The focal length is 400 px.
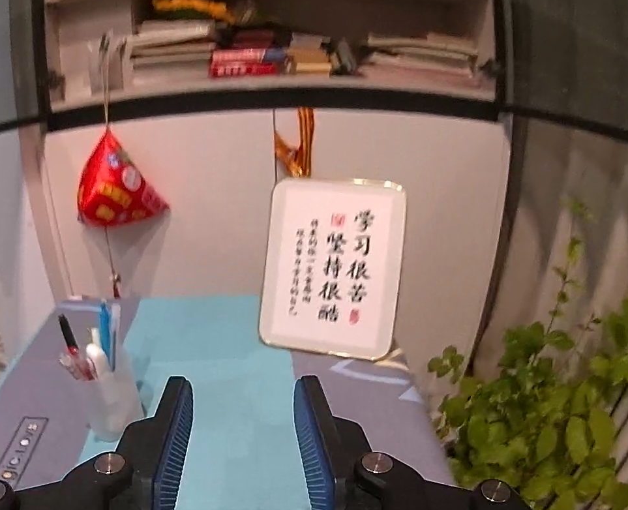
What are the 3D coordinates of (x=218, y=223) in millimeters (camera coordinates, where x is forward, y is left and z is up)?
(843, 204, 69)

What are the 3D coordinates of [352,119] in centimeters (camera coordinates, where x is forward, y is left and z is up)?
(78.7, -8.4, 27.6)

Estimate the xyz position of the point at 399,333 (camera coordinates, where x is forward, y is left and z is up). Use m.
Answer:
(1.004, -0.222, -0.197)

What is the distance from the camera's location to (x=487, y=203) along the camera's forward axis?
2.902 feet

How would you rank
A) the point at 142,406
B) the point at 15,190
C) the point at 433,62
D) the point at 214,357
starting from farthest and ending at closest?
the point at 433,62, the point at 15,190, the point at 214,357, the point at 142,406

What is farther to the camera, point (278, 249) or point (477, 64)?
point (477, 64)

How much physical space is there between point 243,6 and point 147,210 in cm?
53.1

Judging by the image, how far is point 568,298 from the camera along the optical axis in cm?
74.3

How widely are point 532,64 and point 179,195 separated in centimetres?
85.3

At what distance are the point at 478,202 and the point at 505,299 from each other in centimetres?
29.9

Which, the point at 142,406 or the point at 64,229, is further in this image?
the point at 64,229

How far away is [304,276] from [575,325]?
0.606 meters

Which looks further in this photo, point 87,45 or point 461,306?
point 461,306

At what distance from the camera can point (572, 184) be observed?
2.325ft

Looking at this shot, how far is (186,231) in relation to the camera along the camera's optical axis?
2.766ft

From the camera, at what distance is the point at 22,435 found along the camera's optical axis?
349mm

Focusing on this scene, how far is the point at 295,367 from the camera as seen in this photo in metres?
0.522

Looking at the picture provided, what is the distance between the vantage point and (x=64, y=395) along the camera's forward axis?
1.398 feet

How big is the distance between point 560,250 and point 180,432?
0.890 metres

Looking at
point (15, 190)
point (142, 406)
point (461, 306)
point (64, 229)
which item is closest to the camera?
point (142, 406)

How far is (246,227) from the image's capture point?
2.803 ft

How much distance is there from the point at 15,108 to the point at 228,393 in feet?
2.353

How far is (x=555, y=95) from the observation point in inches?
27.20
